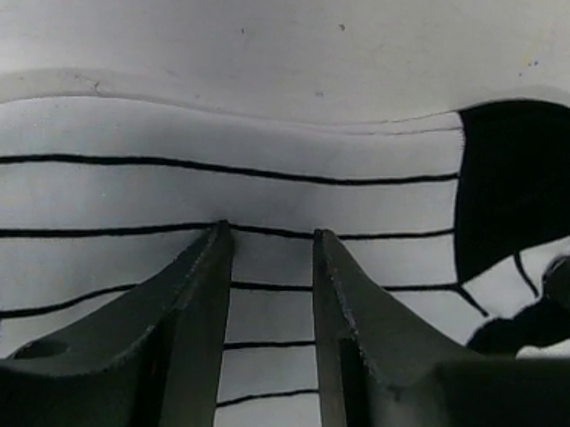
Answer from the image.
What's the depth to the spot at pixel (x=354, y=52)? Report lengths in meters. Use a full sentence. The spot at pixel (x=354, y=52) lies at roughly 0.148 m from the camera.
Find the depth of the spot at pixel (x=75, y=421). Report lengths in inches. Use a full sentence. The spot at pixel (x=75, y=421) is at a depth of 2.1 in.
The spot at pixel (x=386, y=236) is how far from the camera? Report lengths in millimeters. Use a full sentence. Measured from the camera, the spot at pixel (x=386, y=236) is 169 mm away.
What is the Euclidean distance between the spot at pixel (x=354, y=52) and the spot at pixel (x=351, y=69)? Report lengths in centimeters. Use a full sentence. The spot at pixel (x=351, y=69) lies at a distance from the spot at pixel (x=354, y=52) of about 0.4 cm.
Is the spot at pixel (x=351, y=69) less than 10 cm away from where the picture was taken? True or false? False
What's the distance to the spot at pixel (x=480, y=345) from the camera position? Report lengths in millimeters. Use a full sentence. Relative to the camera, the spot at pixel (x=480, y=345) sits at a depth of 193 mm.
